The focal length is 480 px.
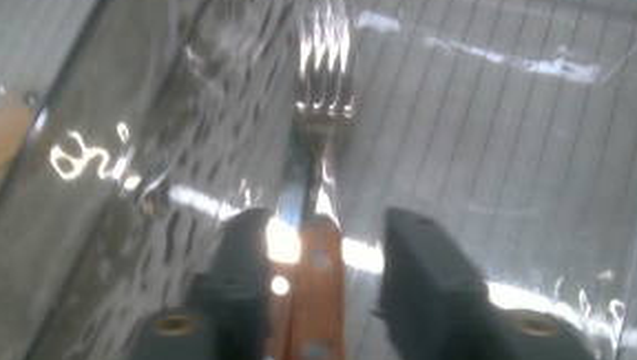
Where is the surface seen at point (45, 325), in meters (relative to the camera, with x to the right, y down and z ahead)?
(-0.088, 0.047, 0.146)

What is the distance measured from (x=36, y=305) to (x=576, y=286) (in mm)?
181

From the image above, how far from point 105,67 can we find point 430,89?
126mm

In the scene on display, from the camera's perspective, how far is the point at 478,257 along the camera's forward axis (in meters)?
0.179

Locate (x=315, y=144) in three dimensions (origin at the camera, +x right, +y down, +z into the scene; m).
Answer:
(-0.002, -0.014, 0.191)

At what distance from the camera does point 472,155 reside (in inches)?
7.62

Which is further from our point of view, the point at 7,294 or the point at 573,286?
the point at 573,286

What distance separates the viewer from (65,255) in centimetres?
14.6

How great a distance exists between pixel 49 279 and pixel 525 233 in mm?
165

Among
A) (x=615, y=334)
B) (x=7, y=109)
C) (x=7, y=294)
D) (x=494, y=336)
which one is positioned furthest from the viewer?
(x=7, y=109)

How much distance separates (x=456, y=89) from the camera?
204 millimetres

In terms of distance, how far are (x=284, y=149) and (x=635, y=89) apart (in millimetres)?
140

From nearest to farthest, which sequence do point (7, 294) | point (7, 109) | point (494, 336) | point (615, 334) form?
point (494, 336), point (7, 294), point (615, 334), point (7, 109)

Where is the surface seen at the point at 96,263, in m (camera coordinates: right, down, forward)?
(-0.080, 0.030, 0.166)

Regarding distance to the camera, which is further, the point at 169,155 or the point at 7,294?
the point at 169,155

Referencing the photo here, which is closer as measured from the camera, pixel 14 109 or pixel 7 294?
pixel 7 294

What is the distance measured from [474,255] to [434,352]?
108mm

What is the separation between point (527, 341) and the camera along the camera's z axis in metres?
0.068

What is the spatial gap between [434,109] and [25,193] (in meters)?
0.151

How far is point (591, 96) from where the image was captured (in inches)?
7.88

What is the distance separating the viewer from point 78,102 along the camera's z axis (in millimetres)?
134

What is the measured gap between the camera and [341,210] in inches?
7.37

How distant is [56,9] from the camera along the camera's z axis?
231 mm
